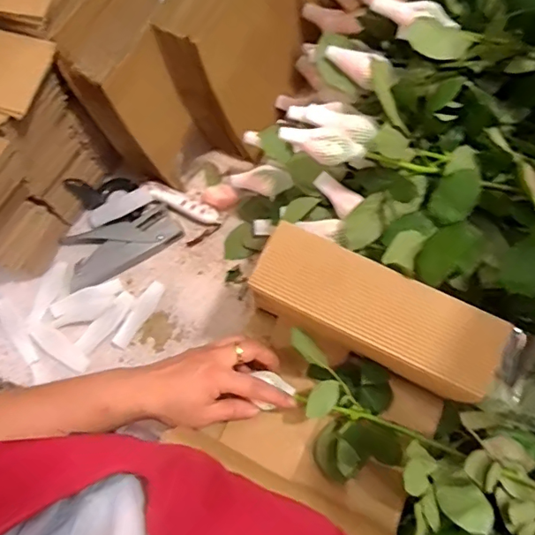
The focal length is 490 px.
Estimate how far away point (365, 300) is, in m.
0.395
